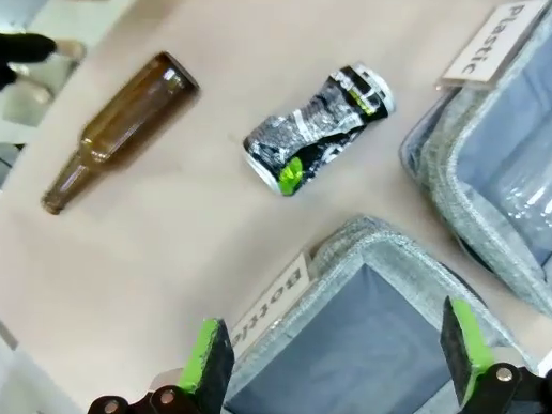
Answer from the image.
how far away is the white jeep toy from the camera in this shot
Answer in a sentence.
I don't see any white jeep toy in this image.
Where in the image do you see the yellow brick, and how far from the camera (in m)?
No yellow brick in view, so I can't say.
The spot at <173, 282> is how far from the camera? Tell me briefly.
Looks like 0.373 m.
